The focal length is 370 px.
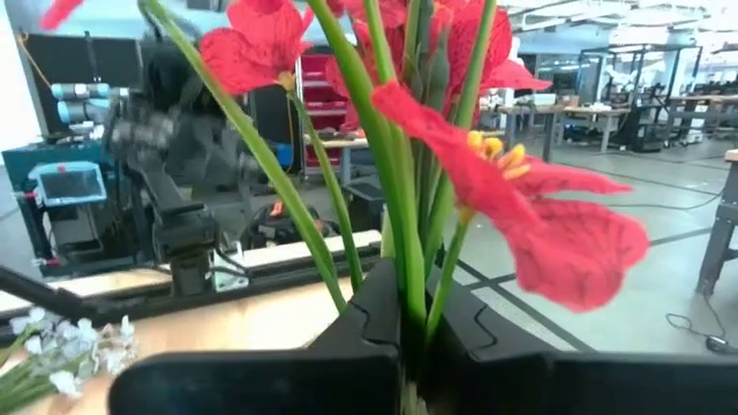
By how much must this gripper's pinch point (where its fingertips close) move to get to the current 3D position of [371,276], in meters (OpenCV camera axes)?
(-0.010, -0.002, -0.017)

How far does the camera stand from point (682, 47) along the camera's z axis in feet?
15.93

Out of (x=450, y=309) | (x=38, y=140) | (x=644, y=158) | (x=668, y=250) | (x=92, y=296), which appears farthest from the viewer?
(x=644, y=158)

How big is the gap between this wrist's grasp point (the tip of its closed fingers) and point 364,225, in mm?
2283

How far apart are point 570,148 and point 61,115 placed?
595.6 centimetres

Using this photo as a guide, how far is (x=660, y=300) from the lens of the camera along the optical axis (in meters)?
2.26

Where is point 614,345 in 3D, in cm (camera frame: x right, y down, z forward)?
(123.1, 68.4, 187.4)

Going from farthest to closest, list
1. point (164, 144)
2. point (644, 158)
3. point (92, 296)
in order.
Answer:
point (644, 158) → point (92, 296) → point (164, 144)

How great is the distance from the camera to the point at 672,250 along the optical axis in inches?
113.78

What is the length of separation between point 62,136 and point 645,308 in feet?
11.88

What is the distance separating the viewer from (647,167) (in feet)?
16.02

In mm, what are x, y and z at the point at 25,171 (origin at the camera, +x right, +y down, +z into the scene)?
(-1900, -215, 2033)

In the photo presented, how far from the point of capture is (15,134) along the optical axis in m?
3.89

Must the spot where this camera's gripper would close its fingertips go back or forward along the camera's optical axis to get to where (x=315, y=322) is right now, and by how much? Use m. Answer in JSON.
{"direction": "forward", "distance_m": 0.427}

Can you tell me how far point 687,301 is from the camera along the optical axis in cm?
224.0

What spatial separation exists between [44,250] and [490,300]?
8.852ft

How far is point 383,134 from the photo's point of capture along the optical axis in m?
0.08

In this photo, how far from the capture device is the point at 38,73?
358.4 cm

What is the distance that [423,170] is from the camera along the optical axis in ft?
0.28

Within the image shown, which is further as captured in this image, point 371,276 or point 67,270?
point 67,270

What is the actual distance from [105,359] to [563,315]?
219.6 cm

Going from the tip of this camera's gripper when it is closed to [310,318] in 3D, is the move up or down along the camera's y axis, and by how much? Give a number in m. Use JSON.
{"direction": "down", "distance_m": 0.140}

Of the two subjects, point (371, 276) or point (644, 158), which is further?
point (644, 158)

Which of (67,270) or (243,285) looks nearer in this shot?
(243,285)

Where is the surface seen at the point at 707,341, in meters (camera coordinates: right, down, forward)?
(1.725, 0.675, 1.897)

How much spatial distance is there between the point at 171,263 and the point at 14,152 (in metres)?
2.21

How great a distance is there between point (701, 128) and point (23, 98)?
26.851 feet
